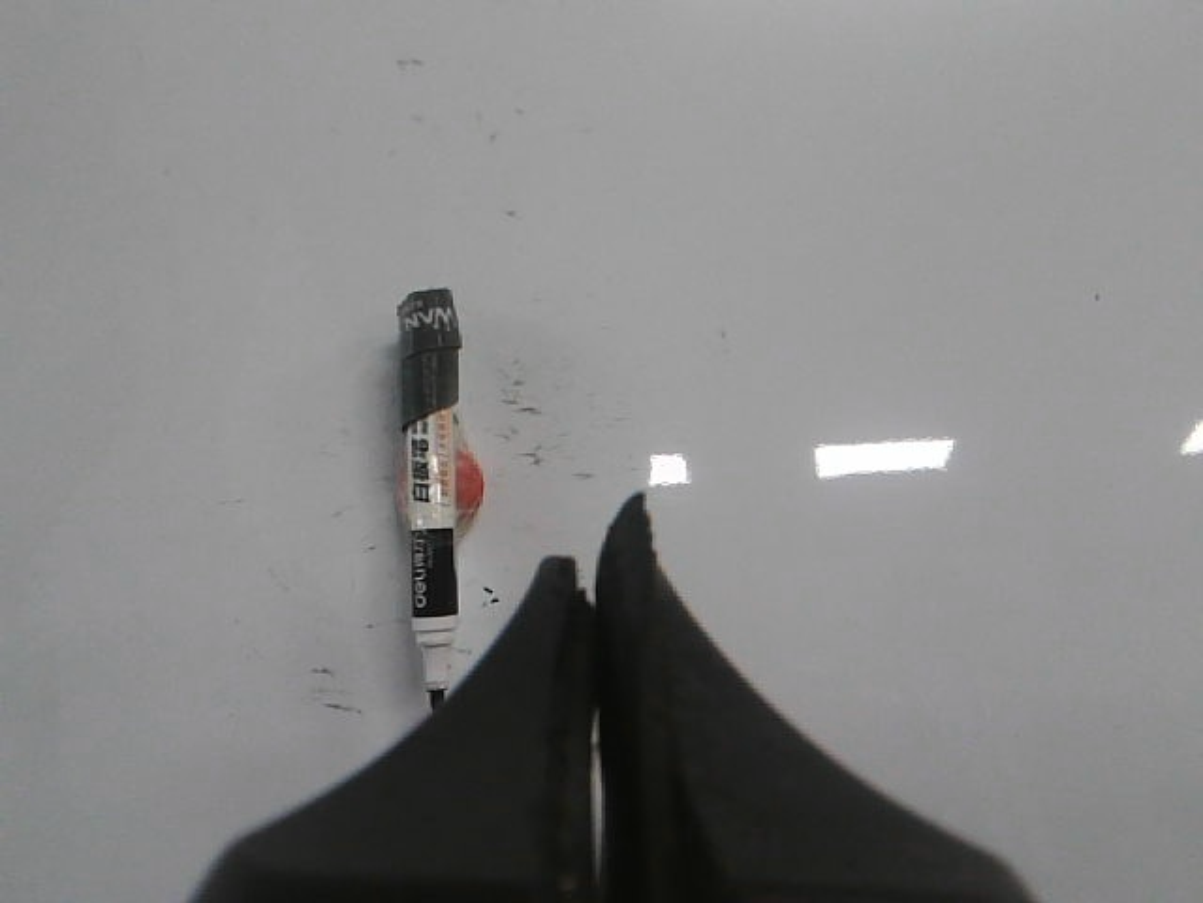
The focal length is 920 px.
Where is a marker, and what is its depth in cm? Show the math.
Pixel: (427, 390)
Edges: (429, 290), (429, 695)
Span in pixels = 695 - 290 = 405 px
Physical span ≈ 13.2 cm
Depth = focal length × physical span / span in pixels = 920 × 13.2 / 405 = 30.0 cm
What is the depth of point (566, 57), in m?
0.355
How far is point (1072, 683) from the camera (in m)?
0.323
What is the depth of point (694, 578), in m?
0.325
